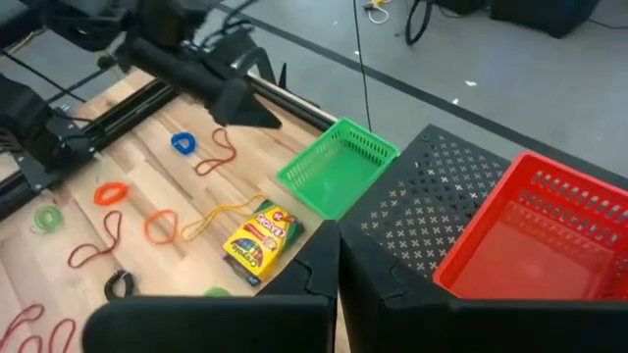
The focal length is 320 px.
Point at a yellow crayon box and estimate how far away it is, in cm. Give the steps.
Location: (262, 238)
Endpoints: (236, 272), (286, 211)
Span in pixels = sqrt((286 - 236)^2 + (272 - 211)^2) = 79 px
Real span ≈ 10.9 cm
Distance from the camera = focal length * real span / span in pixels = 320 * 10.9 / 79 = 44.2 cm
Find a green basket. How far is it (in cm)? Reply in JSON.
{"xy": [330, 175], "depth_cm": 52.2}
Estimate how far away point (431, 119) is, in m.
1.629
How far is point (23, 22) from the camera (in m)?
0.849
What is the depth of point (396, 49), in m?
2.002
